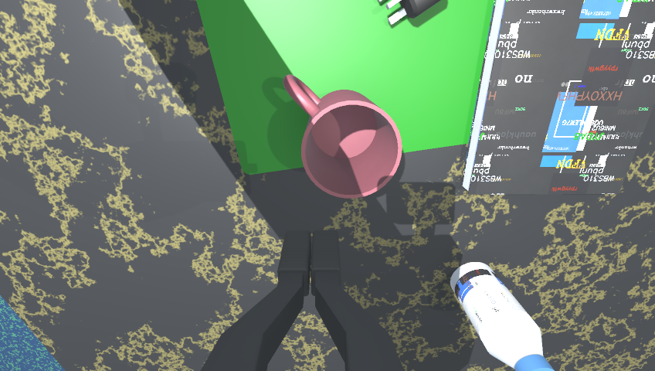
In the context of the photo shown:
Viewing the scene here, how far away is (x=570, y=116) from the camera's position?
0.297 m

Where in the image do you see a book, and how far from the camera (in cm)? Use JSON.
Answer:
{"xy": [561, 97], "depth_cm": 29.0}

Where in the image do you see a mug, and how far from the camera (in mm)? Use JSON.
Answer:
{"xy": [346, 141], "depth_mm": 322}

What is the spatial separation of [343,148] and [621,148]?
11.42 inches

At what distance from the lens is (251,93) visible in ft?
1.008

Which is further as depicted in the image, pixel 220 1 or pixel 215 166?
pixel 215 166

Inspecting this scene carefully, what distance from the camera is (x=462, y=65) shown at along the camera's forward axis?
0.298m

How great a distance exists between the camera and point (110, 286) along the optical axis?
1.312ft

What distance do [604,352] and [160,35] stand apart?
72.6 cm

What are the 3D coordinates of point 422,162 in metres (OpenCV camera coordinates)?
(0.108, -0.026, 0.338)

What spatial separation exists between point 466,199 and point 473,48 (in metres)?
0.165

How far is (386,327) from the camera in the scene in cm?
43.0

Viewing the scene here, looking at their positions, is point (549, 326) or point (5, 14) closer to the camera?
point (5, 14)

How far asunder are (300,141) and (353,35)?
0.386 ft

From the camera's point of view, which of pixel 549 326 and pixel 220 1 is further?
pixel 549 326

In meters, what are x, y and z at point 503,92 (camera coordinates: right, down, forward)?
(0.171, -0.090, 0.289)

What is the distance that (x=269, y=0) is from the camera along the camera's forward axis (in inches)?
10.89

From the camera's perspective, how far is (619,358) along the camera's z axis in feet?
1.497

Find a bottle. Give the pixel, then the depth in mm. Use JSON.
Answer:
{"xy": [499, 318], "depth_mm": 308}

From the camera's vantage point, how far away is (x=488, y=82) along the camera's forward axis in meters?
0.290
